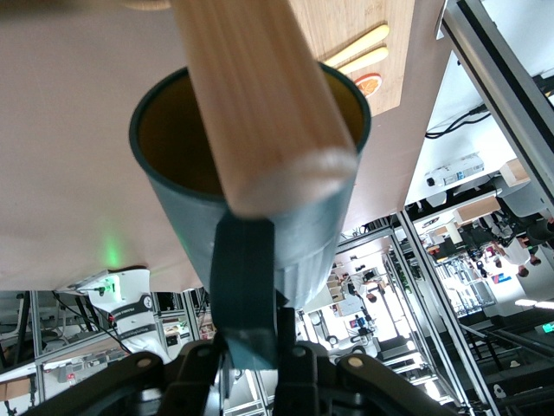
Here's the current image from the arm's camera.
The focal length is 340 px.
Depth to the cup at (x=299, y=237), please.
0.112 m
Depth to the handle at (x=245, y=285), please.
0.093 m
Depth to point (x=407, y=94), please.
0.625 m
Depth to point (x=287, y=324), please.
0.141 m
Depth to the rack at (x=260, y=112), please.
0.104 m
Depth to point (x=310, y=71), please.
0.108 m
